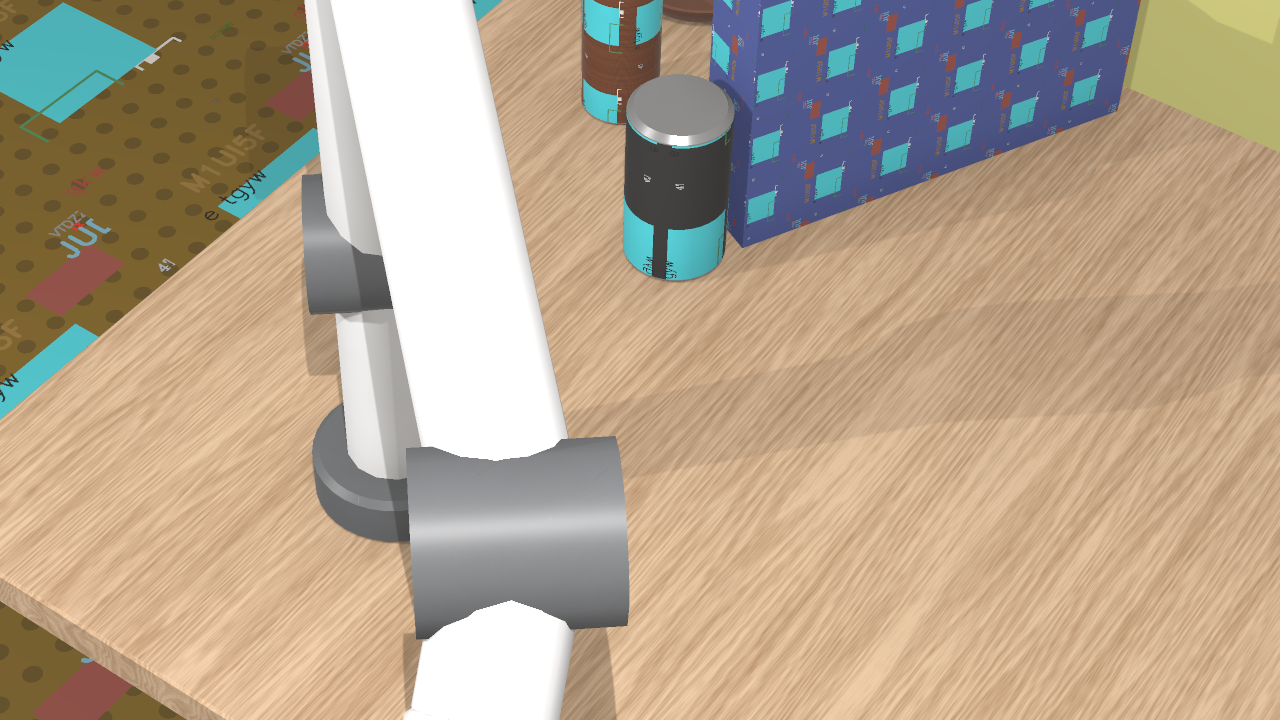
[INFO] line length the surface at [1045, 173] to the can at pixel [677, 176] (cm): 29
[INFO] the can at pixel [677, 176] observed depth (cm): 151
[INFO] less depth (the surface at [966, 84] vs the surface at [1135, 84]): surface at [966, 84]
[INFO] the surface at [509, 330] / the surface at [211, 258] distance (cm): 68
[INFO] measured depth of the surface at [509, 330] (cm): 95
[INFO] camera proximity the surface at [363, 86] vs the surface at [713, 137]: surface at [363, 86]
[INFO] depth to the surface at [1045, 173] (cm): 166
